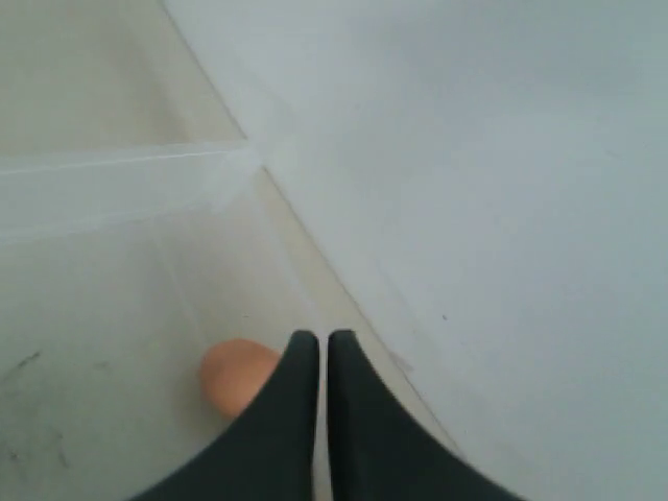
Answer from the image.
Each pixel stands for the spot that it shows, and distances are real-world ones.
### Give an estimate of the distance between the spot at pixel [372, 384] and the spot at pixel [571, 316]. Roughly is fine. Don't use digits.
Two hundred sixty-four millimetres

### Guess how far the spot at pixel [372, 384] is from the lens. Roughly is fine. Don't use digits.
Ninety-one millimetres

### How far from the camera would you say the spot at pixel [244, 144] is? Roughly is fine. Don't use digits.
Four hundred sixty-one millimetres

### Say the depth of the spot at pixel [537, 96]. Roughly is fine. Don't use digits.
Two hundred ninety-seven millimetres

